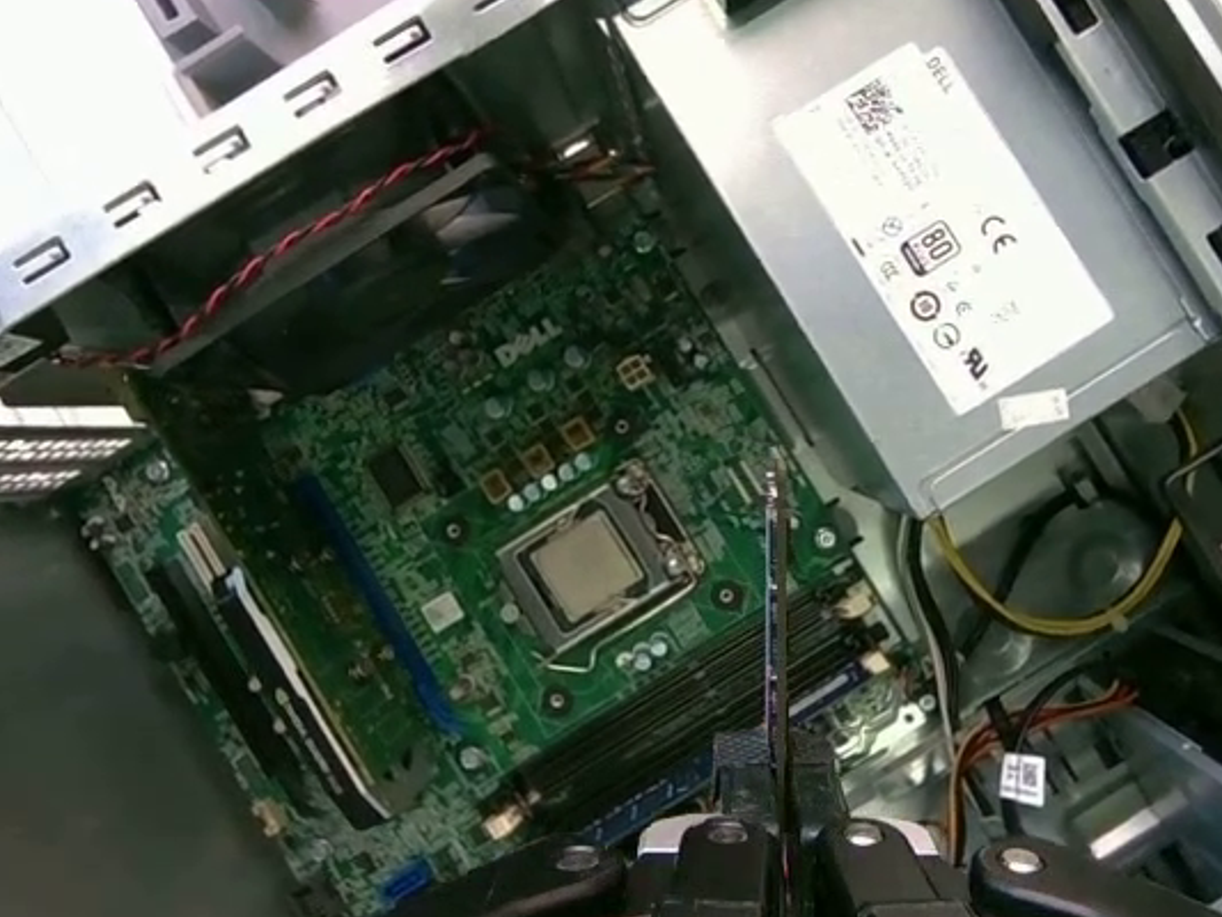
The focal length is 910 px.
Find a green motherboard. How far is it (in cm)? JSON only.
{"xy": [491, 549], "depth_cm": 34.3}
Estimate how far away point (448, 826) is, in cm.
33.9
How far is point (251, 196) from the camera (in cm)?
20.0
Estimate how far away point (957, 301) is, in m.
0.204
